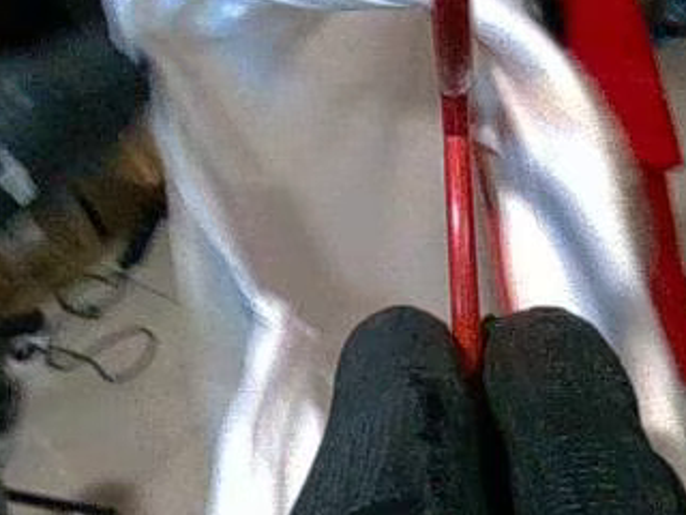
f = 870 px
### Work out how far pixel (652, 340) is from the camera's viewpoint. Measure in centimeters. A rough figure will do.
12 centimeters

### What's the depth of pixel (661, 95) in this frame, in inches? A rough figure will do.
26 inches

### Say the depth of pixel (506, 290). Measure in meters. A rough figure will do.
0.12 meters

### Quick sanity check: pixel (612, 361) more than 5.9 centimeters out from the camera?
Yes

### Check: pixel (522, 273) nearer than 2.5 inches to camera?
No

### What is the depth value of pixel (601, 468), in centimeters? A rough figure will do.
6 centimeters

